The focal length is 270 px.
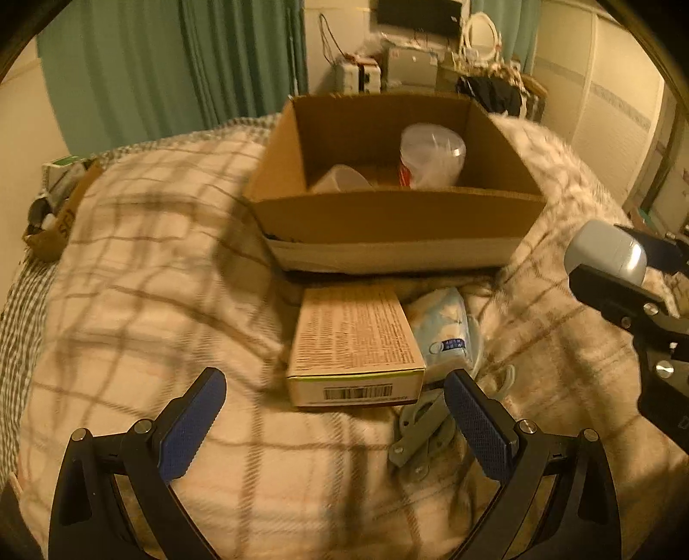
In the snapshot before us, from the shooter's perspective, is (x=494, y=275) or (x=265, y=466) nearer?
(x=265, y=466)

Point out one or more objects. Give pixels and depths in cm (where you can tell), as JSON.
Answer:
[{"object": "pale blue case", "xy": [607, 250]}, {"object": "clear plastic cup", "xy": [431, 155]}, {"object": "pale blue packet", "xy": [448, 328], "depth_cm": 16.9}, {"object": "open cardboard box", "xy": [388, 216], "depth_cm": 16.3}, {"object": "grey metal bracket", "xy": [422, 435], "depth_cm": 14.3}, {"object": "tan printed carton", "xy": [358, 345], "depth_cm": 15.3}]

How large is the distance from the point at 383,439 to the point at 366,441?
1.3cm

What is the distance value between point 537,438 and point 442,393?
10.5 centimetres

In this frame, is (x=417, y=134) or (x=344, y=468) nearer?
(x=344, y=468)

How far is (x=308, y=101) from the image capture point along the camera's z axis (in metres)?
0.240

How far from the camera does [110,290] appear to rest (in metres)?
0.143

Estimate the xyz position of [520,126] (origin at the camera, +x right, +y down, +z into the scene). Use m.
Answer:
(0.317, -0.287, 0.299)

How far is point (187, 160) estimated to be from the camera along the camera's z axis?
0.276 meters

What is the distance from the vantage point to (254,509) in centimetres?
8.8

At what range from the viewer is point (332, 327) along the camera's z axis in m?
0.171

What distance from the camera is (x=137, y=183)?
223 mm

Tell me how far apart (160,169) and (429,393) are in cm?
37.4

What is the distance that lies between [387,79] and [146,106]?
5.100 feet

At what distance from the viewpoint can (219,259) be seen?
20.4 centimetres

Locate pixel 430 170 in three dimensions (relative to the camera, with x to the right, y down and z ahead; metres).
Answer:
(0.087, -0.113, 0.211)

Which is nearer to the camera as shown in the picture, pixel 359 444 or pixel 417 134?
pixel 359 444

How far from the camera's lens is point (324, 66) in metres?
1.534
